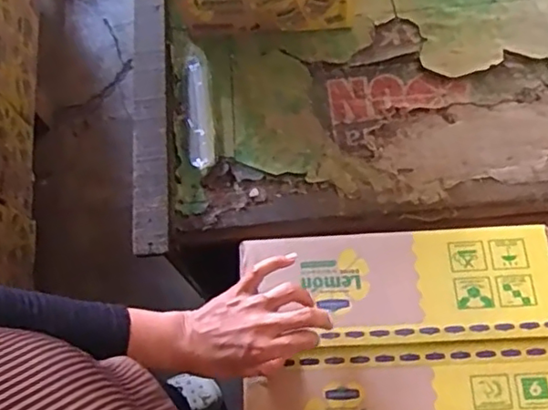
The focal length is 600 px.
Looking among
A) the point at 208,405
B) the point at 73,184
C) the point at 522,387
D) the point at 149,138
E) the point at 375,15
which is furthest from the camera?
the point at 73,184

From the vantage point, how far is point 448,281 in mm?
633

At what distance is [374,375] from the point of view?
23.96 inches

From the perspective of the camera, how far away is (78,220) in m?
1.52

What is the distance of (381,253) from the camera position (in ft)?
2.13

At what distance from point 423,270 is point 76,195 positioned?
1.13 metres

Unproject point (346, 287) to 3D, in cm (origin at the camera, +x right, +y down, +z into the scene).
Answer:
(7.6, 8.7, 63.3)

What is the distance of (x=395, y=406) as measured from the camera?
599 mm

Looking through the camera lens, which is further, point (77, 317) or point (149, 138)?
point (149, 138)

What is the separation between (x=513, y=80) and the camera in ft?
2.65

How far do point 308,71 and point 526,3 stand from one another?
0.33 metres

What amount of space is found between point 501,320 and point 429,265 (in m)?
0.09

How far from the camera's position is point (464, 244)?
25.48 inches

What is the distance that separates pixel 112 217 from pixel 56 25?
1.958 feet

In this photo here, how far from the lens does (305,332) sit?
21.96 inches

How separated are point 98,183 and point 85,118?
19.3 cm

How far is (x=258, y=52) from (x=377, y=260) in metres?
0.36

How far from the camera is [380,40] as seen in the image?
842mm

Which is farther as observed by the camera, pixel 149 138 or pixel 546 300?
pixel 149 138

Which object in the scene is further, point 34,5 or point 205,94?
point 34,5

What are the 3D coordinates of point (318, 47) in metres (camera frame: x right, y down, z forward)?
(0.064, -0.227, 0.857)

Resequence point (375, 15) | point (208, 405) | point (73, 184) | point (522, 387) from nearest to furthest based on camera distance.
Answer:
point (522, 387), point (375, 15), point (208, 405), point (73, 184)

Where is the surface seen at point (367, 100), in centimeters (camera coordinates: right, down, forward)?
(12.9, -14.3, 81.8)
